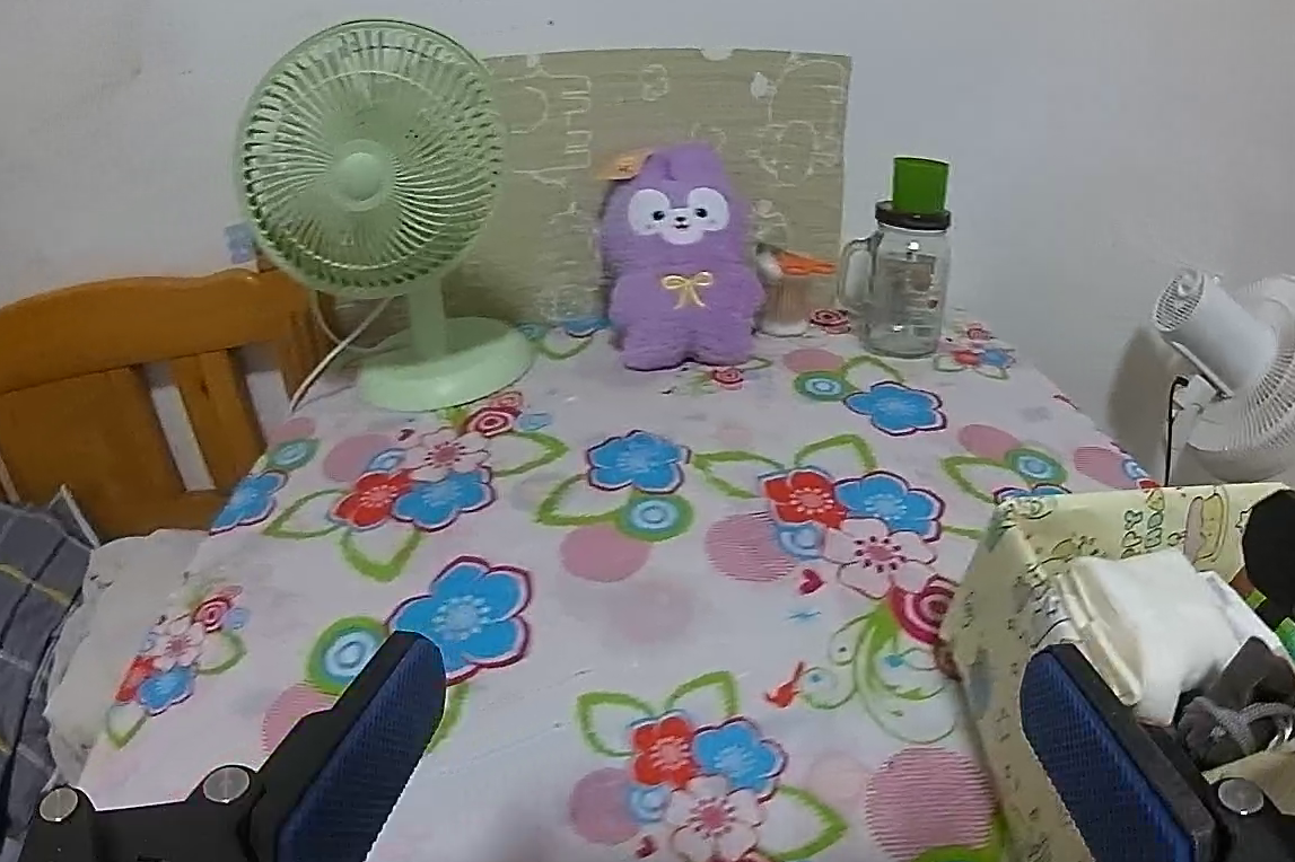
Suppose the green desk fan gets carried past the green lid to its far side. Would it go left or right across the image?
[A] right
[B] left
[A] right
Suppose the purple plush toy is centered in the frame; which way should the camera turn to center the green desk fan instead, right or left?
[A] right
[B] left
[B] left
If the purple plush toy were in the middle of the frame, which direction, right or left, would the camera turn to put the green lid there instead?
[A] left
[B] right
[B] right
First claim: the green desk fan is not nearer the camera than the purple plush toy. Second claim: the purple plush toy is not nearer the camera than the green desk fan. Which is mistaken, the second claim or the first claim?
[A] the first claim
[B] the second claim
[A] the first claim
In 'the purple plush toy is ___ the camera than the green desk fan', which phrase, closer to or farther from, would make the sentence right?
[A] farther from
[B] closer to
[A] farther from
